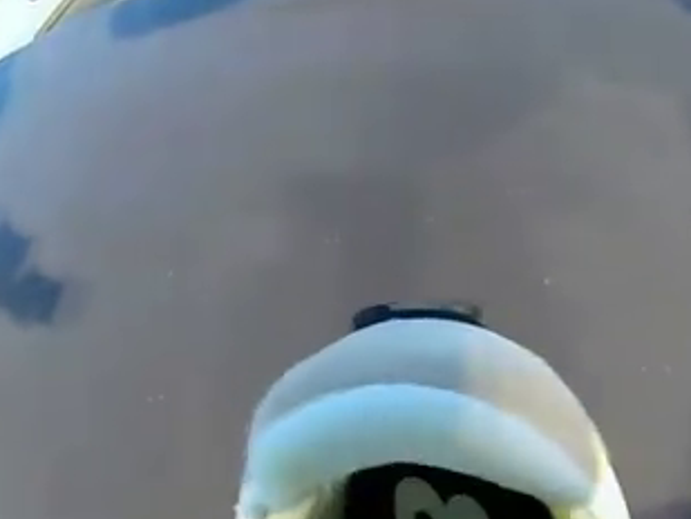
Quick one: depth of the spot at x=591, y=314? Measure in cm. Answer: approximately 16.1 cm
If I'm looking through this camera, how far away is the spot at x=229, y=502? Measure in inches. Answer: approximately 6.3 in
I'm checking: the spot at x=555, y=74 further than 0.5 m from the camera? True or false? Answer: false
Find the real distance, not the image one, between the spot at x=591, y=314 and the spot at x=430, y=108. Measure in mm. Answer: approximately 120 mm
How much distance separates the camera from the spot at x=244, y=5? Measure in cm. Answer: approximately 28.7 cm
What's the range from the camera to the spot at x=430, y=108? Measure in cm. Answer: approximately 21.5 cm
